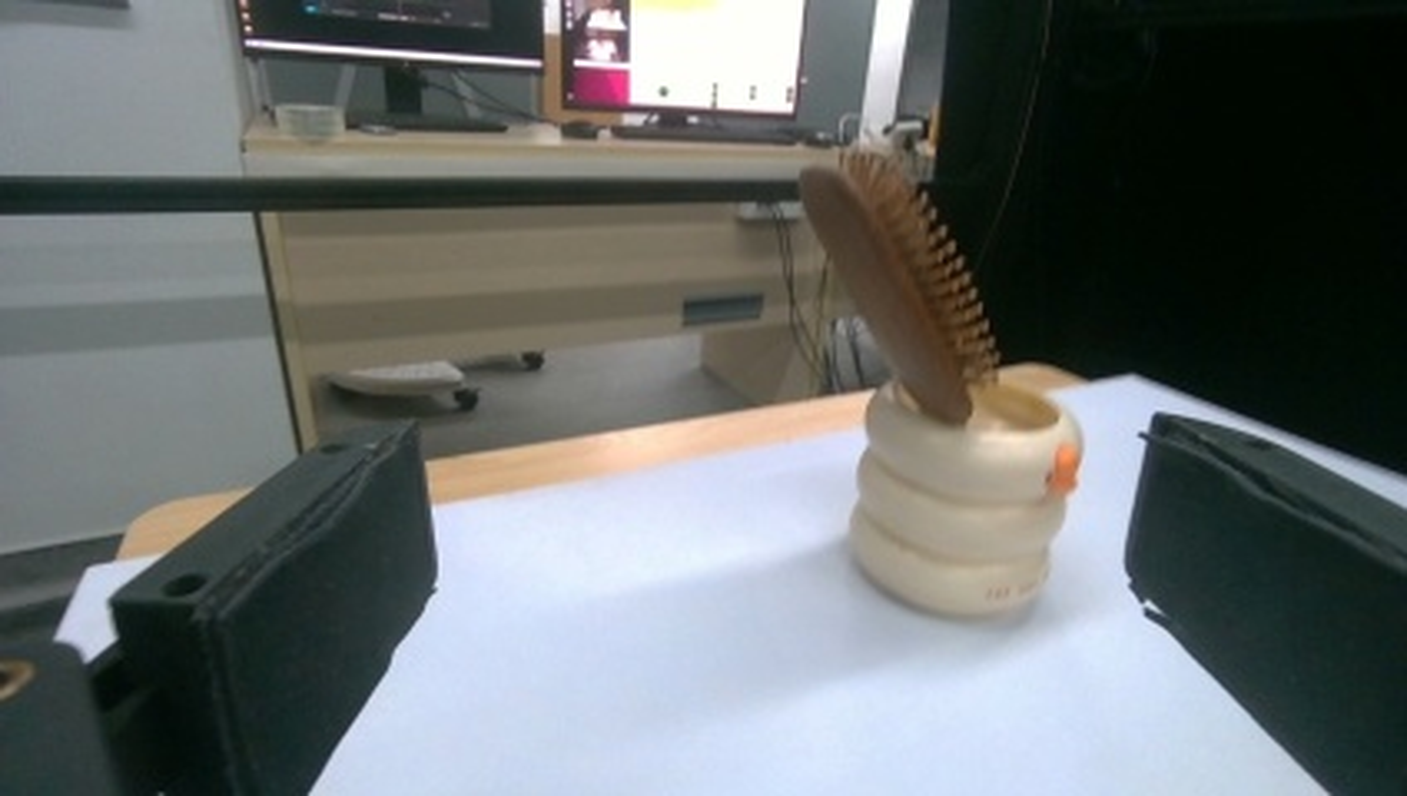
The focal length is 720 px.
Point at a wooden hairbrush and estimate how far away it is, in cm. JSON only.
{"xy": [887, 240], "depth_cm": 27.6}
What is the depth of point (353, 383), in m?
1.888
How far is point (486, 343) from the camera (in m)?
1.488
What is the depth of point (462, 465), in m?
0.503
